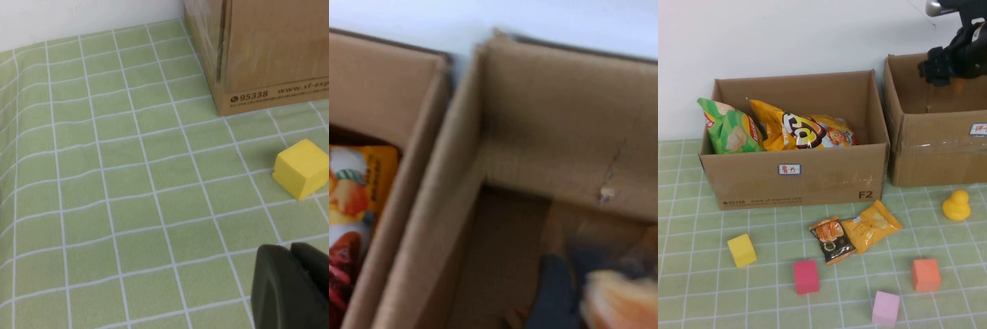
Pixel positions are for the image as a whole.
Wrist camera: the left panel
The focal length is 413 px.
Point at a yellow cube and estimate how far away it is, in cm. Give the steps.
Location: (304, 168)
Endpoints: (282, 151), (323, 186)
Apparent size = √((323 − 282)² + (186 − 151)²) = 54 px
Real size ≈ 5.1 cm
Distance from the camera = focal length × real size ÷ apparent size = 413 × 5.1 ÷ 54 = 39.0 cm
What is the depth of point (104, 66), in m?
0.565
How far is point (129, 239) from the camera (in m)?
0.392
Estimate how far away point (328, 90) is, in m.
0.458
